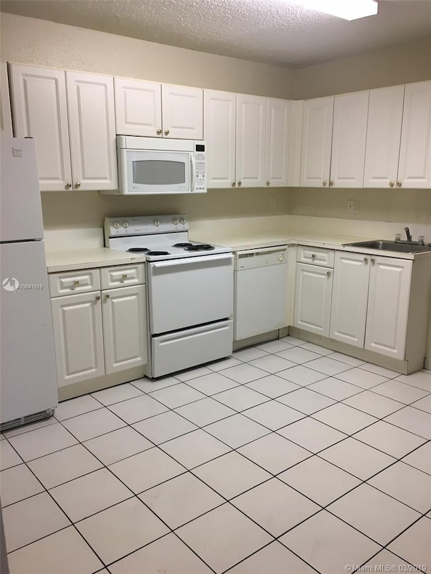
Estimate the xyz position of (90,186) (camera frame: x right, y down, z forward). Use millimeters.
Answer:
(-837, -677, 3141)

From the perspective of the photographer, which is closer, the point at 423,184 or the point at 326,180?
the point at 423,184

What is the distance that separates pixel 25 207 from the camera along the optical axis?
8.11 feet

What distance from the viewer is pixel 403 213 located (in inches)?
149

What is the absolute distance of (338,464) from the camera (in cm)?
237

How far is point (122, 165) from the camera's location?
3.20 metres

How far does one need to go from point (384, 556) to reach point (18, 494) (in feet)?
5.25

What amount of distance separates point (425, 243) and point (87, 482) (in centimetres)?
294

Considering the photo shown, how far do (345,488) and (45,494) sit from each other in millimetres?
1390

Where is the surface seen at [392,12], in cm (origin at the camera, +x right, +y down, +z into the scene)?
(108, -168, 286)

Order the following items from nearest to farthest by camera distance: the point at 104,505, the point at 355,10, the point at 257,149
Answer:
the point at 104,505, the point at 355,10, the point at 257,149

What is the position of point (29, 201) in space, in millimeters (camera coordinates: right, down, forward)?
(-983, -453, 2482)

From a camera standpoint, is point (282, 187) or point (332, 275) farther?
point (282, 187)

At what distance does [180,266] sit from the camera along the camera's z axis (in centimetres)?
329

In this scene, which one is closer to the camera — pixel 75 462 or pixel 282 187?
pixel 75 462

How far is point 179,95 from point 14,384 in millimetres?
2270

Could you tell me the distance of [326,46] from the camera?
3.63 m

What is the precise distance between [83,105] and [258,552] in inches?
107

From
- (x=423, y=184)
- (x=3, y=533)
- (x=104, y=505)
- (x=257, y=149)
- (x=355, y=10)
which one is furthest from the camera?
(x=257, y=149)

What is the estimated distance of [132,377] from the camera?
11.0ft

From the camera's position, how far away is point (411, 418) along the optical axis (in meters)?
2.83

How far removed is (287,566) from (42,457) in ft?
4.47

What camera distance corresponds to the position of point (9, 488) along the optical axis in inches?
86.4
